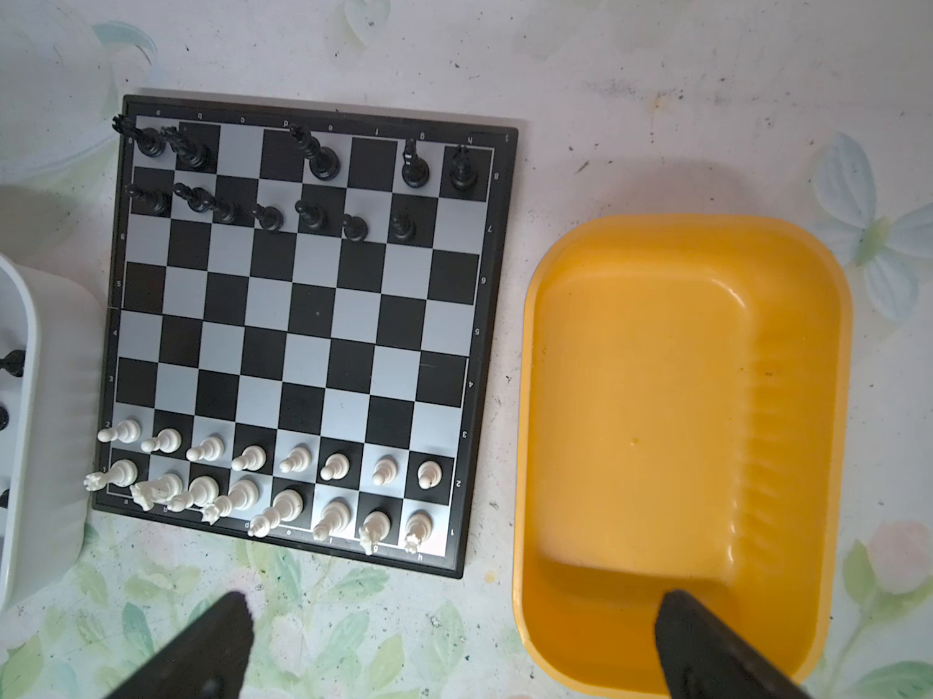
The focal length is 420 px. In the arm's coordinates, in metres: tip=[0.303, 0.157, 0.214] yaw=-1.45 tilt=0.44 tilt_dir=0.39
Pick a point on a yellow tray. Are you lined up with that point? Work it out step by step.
Yellow tray: pixel (528, 369)
Going straight down, the gripper lands at: (486, 438)
Offset right in the image: about 0.025 m
Offset up in the image: about 0.047 m
Image right, in the arm's axes = (cos(yaw), sin(yaw)) = (cos(-1.45), sin(-1.45)) = (0.121, -0.993)
Image up, in the arm's axes = (-sin(yaw), cos(yaw)) = (0.993, 0.121)
Move = offset right * image right + offset up * image up = 0.025 * (0.121, -0.993) + 0.047 * (0.993, 0.121) = (0.050, -0.019) m
New position = tip + move = (0.303, 0.157) + (0.050, -0.019) = (0.353, 0.138) m
Distance to move = sqrt(0.050^2 + (-0.019)^2) = 0.053 m
Lined up (within 0.02 m)? 0.053 >= 0.02, so no
